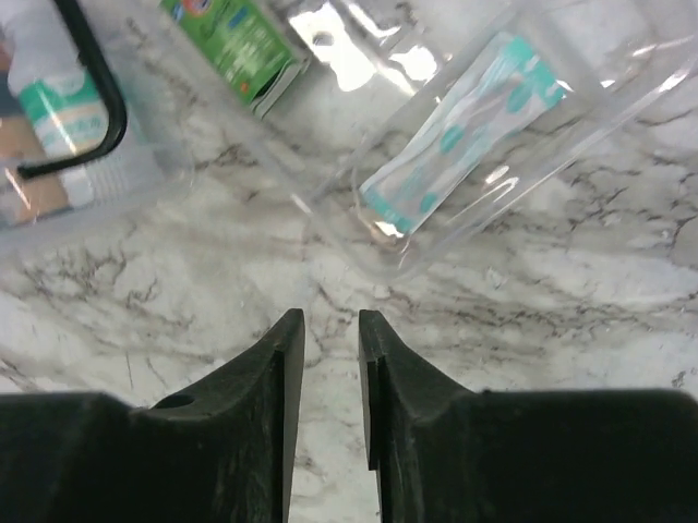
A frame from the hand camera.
### Give the depth of the teal-and-white sachet at <458, 135> relative to the camera. Round it. Say it as you would aloud.
nineteen centimetres

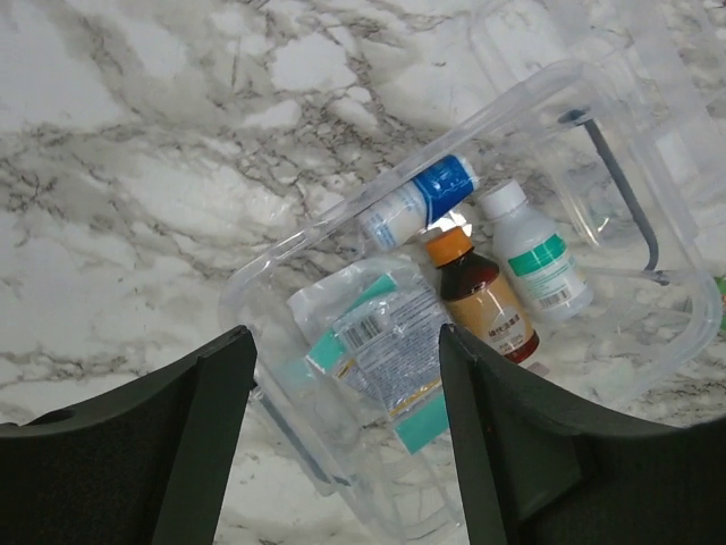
### Give the depth of the amber bottle at <483, 304> relative to the camera. Round it. Say it as you would aloud.
twenty-nine centimetres

